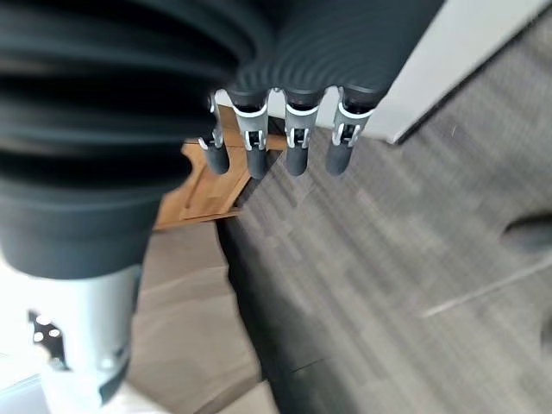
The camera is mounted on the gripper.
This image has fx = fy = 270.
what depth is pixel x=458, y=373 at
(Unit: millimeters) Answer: About 607 millimeters.
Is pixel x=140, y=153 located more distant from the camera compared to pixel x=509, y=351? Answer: no
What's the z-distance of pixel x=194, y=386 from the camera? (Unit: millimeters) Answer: 683 millimeters or so.
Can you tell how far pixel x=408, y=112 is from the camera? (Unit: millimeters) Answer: Close to 560 millimeters.
